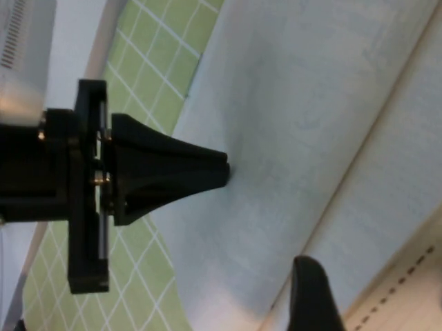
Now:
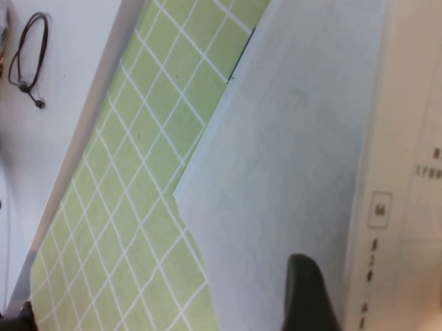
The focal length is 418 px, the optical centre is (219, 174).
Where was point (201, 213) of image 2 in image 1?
[167, 214]
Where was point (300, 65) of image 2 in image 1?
[236, 80]
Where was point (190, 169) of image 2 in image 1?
hidden
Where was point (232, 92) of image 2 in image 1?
[188, 108]
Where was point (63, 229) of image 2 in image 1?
[51, 248]
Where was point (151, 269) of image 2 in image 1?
[129, 272]
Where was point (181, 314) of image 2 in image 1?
[156, 307]
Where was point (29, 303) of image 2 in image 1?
[22, 321]
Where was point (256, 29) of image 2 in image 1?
[203, 54]
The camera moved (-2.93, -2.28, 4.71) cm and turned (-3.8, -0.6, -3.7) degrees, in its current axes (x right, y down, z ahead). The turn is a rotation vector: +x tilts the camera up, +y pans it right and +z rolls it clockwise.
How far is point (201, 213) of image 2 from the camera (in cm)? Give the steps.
Match in image 1: (167, 214)
Lens distortion: small
Without the rotation = (167, 214) rotated by (3.8, 0.6, 3.7) degrees = (170, 183)
Shift in x = 170 - 201 = -31 px
Pixels from centre = 170 - 219 = -49 px
Depth = (focal length × move right - pixels from centre × move ahead) / shift = (418 × (-2.93) - (-49) × 4.71) / (-31) = (-1224.74 - (-230.79)) / (-31) = -993.95 / (-31) = 32.1 cm
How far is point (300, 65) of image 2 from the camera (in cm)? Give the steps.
Match in image 1: (236, 80)
Lens distortion: small
Without the rotation = (236, 80) rotated by (3.8, 0.6, 3.7) degrees = (248, 52)
Shift in x = 248 - 300 = -52 px
Pixels from centre = 248 - 219 = 29 px
Depth = (focal length × move right - pixels from centre × move ahead) / shift = (418 × (-2.93) - 29 × 4.71) / (-52) = (-1224.74 - 136.59) / (-52) = -1361.33 / (-52) = 26.2 cm
